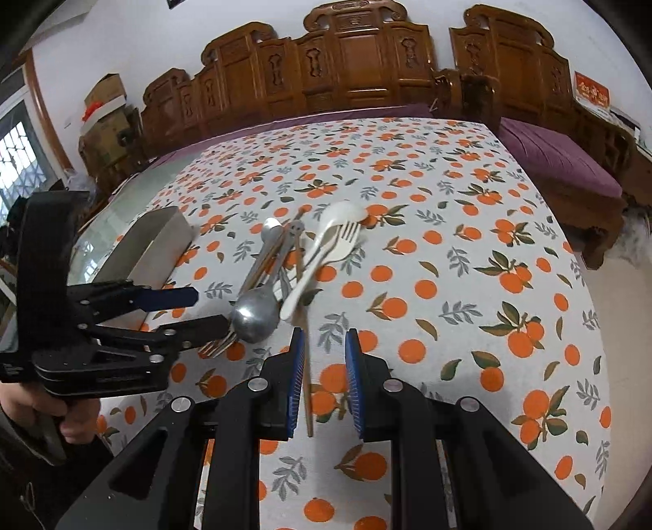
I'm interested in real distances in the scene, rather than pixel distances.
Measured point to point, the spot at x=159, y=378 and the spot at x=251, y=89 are 154.0cm apart.
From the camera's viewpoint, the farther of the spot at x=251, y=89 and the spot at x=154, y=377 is the spot at x=251, y=89.
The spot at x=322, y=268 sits 25.6cm from the camera.
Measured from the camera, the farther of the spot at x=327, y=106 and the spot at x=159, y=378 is the spot at x=327, y=106.
